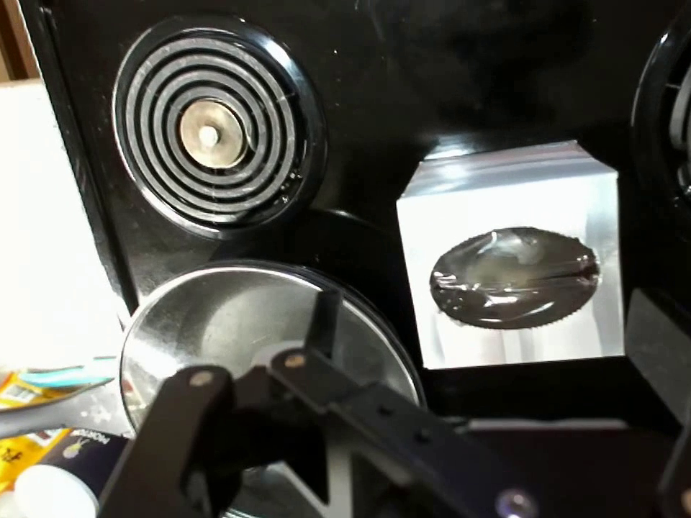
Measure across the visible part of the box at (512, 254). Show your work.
Physical size ≈ 11.9 cm
Edge pixels: (406, 262), (618, 247)
Size in the image = sqrt((618 - 406)^2 + (262 - 247)^2) = 213 px
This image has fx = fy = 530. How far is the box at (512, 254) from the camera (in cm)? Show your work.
Depth = focal length * physical size / size in the image = 530 * 11.9 / 213 = 29.6 cm
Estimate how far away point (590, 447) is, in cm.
9.2
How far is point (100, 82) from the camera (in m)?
0.439
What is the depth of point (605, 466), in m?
0.087
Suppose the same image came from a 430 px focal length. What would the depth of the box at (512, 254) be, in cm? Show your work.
Depth = focal length * physical size / size in the image = 430 * 11.9 / 213 = 24.0 cm
